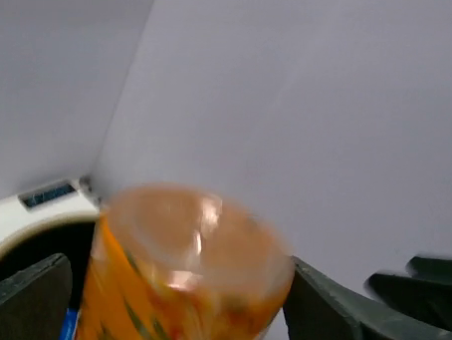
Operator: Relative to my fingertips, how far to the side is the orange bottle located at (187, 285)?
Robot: 0.6 cm to the right, roughly.
